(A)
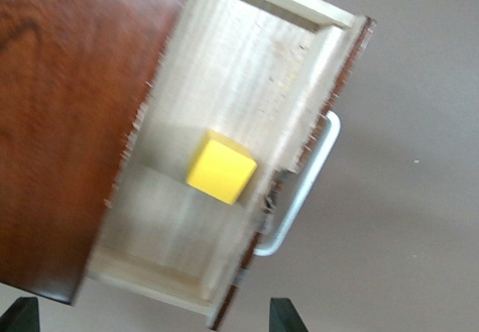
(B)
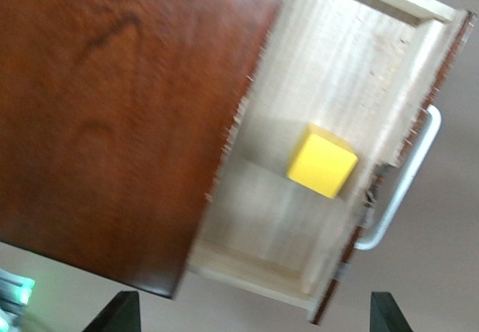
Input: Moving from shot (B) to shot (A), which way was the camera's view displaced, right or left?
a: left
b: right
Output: b: right
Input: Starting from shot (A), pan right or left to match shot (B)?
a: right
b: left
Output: b: left
